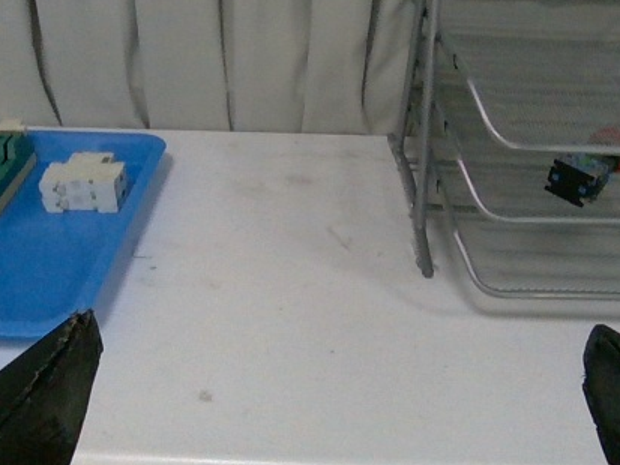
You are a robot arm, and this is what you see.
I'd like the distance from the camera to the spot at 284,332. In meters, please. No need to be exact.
0.47 meters.
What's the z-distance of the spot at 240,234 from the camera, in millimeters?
577 millimeters.
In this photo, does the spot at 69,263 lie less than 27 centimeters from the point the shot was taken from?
No.
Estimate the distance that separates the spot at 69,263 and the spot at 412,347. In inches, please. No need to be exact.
12 inches.
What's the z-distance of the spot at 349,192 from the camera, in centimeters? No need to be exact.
65 centimeters.
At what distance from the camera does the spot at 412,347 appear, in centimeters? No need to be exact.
47 centimeters.
